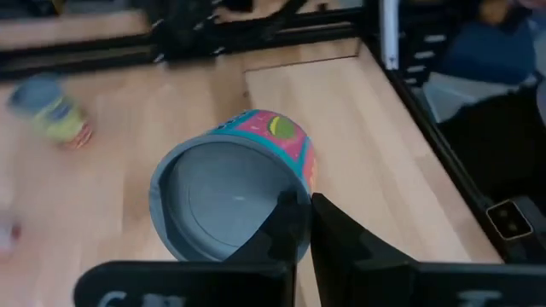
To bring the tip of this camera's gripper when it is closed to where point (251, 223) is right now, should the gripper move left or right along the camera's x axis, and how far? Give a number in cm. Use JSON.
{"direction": "left", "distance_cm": 2.0}

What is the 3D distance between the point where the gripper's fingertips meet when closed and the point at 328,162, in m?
0.266

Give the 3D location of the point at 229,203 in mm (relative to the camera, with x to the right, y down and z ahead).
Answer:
(-19, 20, 117)

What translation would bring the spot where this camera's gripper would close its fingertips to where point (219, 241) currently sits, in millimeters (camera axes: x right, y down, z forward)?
(-34, 18, 10)

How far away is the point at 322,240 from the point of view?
80 mm

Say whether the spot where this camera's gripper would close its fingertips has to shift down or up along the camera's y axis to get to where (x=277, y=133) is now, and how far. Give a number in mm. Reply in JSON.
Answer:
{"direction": "up", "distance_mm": 28}

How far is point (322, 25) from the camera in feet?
1.860

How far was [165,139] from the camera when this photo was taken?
1.405ft

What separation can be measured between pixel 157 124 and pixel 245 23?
26.7cm

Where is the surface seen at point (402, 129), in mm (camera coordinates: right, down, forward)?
(214, -45, 464)

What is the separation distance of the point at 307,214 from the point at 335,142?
30.2cm

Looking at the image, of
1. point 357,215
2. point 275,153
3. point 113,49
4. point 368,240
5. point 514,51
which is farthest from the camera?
point 514,51

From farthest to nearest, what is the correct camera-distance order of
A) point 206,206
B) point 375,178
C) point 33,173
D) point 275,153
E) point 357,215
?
point 33,173 → point 375,178 → point 357,215 → point 206,206 → point 275,153

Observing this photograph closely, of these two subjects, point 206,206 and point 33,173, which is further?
point 33,173

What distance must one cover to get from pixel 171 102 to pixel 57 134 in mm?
164

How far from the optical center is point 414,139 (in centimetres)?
45.4

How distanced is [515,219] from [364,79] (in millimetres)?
278

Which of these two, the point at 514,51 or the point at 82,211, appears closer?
the point at 82,211

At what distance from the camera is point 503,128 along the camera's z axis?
2.029 feet

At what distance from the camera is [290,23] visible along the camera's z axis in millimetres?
550

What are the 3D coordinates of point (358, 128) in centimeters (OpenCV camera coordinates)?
(12.0, -4.0, 39.9)

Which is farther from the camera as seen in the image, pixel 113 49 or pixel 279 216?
pixel 113 49

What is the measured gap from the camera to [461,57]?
101.6cm

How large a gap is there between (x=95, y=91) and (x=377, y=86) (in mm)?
503

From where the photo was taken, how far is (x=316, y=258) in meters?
0.088

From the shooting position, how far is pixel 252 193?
0.114m

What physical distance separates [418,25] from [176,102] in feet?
1.704
